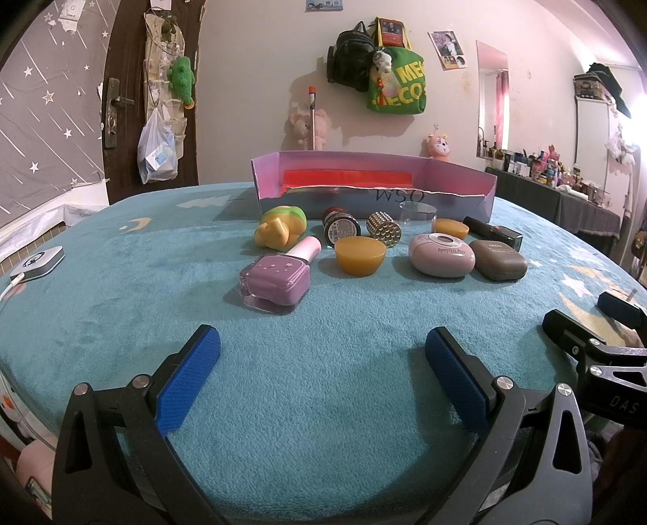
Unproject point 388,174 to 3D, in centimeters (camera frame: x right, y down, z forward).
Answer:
(13.3, -16.4, 46.2)

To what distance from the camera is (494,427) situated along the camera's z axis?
4.3cm

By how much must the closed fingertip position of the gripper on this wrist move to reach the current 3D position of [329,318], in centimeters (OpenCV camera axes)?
(0.5, -0.2, 0.0)

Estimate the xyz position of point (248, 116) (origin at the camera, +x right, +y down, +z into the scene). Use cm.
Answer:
(-40.2, -78.7, 118.9)

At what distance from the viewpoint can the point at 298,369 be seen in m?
0.10

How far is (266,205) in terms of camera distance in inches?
10.18

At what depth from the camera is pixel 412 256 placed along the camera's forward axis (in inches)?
6.79

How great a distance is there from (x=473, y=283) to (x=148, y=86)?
115.6 cm

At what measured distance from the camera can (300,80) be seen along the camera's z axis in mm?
1109

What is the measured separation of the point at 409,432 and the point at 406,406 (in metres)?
0.01

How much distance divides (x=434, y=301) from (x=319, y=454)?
112 mm

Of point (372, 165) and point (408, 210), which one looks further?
point (372, 165)

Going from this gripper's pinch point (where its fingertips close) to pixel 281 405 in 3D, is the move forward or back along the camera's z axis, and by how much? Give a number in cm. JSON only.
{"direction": "back", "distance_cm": 4.8}

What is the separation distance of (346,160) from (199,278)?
37.5 centimetres

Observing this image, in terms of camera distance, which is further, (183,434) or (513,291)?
(513,291)

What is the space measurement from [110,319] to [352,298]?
158mm

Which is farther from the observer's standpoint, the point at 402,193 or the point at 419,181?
the point at 419,181

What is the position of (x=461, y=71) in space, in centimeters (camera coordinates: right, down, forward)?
(88.3, -117.1, 104.9)

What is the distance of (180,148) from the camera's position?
102.8 cm

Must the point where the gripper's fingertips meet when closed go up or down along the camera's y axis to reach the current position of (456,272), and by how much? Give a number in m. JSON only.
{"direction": "up", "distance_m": 0.024}

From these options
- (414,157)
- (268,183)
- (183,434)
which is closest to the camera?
(183,434)

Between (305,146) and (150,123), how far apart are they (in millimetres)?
763

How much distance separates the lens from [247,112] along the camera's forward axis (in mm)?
1178

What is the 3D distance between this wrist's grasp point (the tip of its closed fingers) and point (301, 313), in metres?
0.01

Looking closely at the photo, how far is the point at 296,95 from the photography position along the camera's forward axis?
45.33 inches

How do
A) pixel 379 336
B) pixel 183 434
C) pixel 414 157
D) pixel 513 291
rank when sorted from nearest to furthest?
pixel 183 434
pixel 379 336
pixel 513 291
pixel 414 157

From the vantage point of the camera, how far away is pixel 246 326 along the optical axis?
0.12m
